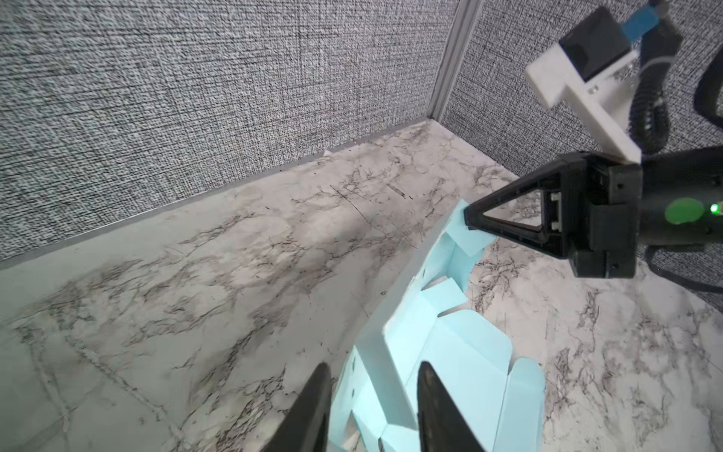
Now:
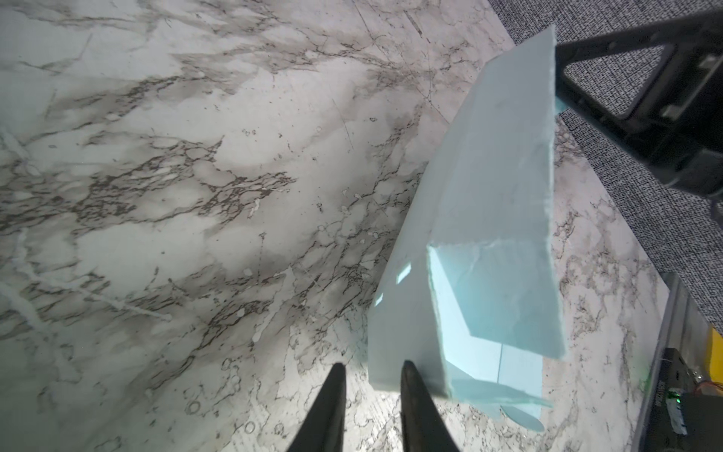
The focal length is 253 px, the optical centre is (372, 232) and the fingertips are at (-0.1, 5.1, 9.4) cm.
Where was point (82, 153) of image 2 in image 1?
[209, 419]
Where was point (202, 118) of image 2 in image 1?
[270, 356]
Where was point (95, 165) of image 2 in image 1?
[217, 426]
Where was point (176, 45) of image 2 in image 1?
[248, 306]
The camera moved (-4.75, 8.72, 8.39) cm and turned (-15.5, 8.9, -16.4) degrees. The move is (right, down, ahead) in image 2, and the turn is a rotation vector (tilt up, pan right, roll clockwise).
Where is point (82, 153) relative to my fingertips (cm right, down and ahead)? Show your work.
In image 1: (209, 419)
Lens distortion: small, but non-square pixels can throw off triangulation
Depth ≈ 14.7 cm
Right of the camera ≈ -16.9 cm
Down from the camera ≈ -4.3 cm
From the fingertips = (right, down, depth) − fingertips = (-16.9, -4.3, 14.7) − (-0.1, 5.1, 9.4) = (-16.8, -9.4, 5.3) cm
Between the fingers? no
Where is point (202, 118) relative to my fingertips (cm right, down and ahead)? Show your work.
In image 1: (270, 356)
Lens distortion: small, but non-square pixels can throw off triangulation
Depth ≈ 18.4 cm
Right of the camera ≈ -12.4 cm
Down from the camera ≈ -7.8 cm
From the fingertips = (right, down, depth) − fingertips = (-12.4, -7.8, 18.4) − (-0.1, 5.1, 9.4) = (-12.3, -12.9, 9.0) cm
Between the fingers? no
